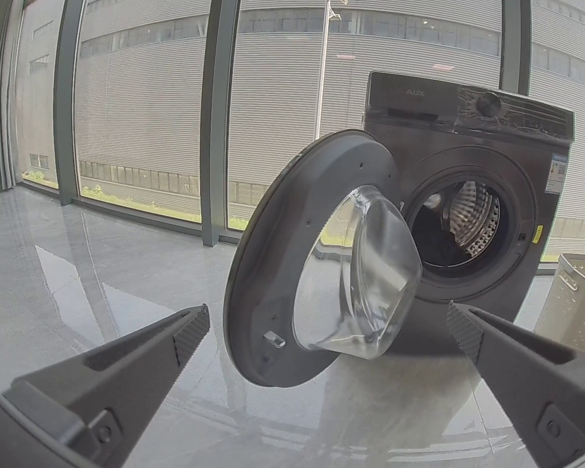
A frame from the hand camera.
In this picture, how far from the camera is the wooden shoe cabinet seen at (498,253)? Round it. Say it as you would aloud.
Not in view.
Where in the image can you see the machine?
(469,197)
